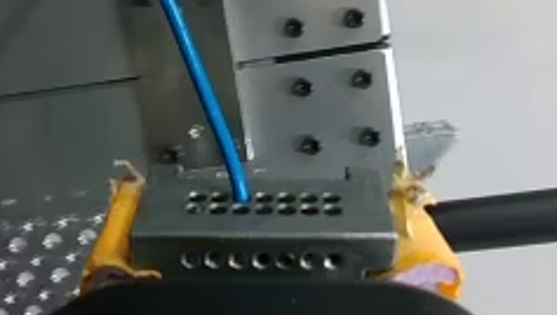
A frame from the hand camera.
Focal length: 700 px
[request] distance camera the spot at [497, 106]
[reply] 38.8 cm
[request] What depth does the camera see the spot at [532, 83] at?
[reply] 38.5 cm
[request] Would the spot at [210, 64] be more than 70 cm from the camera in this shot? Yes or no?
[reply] No
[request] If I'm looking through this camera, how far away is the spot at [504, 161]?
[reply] 39.4 cm
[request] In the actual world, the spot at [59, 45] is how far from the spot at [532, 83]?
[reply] 25.3 cm
